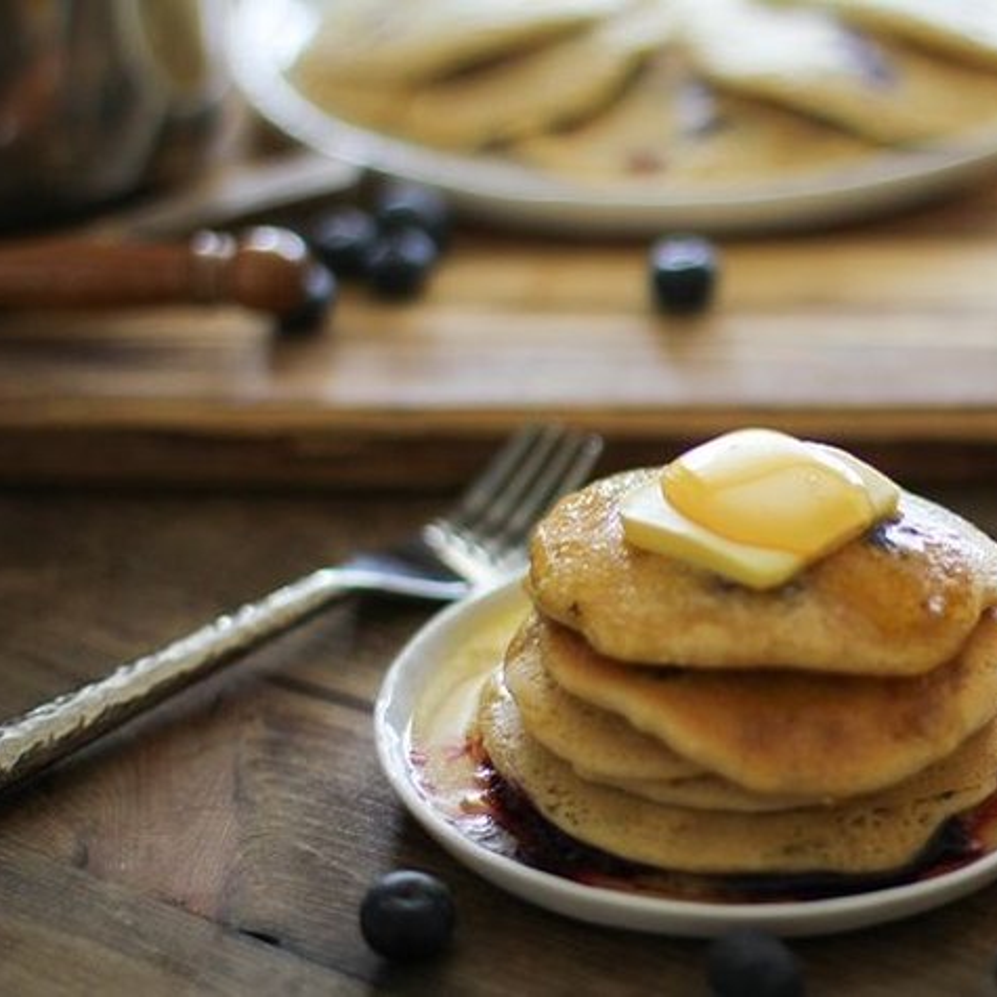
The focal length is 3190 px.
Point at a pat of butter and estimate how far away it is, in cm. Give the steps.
Position in the image: (756, 506)
Endpoints: (622, 517), (897, 492)
Size in the image = √((897 - 622)² + (517 - 492)²) = 276 px
Actual size ≈ 4.3 cm
Distance = focal length × actual size / size in the image = 3190 × 4.3 / 276 = 49.7 cm
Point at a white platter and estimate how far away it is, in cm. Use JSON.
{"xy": [475, 844], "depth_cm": 49.8}
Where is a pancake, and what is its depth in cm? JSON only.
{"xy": [752, 832], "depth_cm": 49.0}
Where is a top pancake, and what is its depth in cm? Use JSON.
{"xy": [783, 624], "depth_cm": 48.1}
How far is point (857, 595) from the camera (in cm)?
48.6
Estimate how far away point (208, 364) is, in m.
0.673
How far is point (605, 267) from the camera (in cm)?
71.5
